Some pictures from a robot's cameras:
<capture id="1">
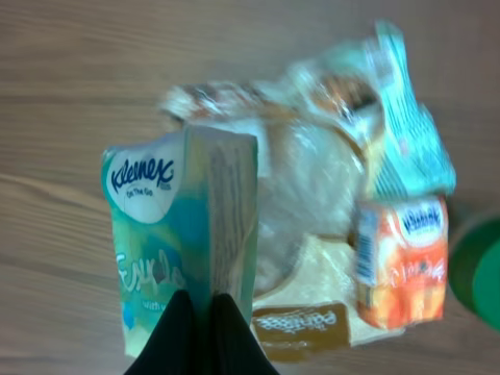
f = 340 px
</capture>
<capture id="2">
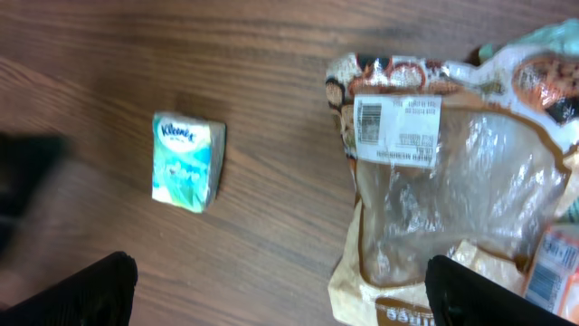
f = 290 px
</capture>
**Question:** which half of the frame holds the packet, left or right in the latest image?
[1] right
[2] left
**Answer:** [2] left

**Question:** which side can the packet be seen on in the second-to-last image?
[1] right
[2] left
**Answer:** [1] right

